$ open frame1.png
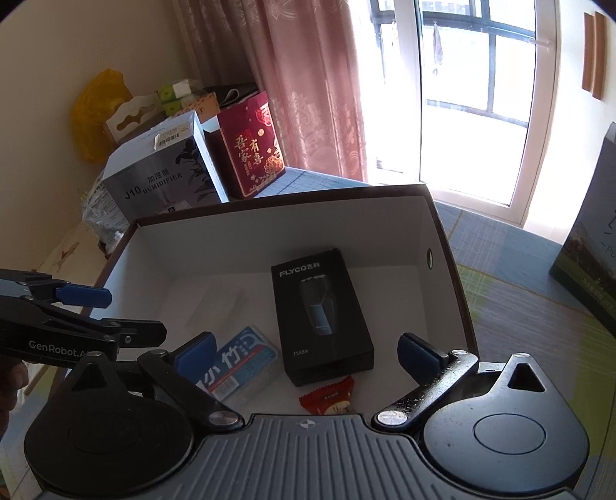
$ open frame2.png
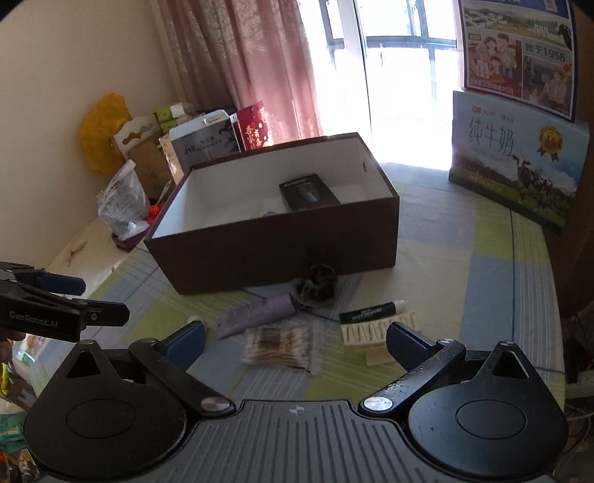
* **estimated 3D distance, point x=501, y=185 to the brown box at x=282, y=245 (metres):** 0.425
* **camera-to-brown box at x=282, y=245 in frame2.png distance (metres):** 0.350
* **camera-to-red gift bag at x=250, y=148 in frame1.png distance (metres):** 0.433
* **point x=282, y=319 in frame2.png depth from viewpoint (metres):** 0.359
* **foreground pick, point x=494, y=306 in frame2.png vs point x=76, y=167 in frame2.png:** point x=494, y=306 in frame2.png
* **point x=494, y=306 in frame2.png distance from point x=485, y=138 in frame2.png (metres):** 0.306
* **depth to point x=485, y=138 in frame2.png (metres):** 0.386
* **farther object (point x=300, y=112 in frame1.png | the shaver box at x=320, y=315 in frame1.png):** point x=300, y=112 in frame1.png
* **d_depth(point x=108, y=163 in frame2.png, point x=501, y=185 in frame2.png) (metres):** 0.882
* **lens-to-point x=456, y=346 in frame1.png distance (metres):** 0.176
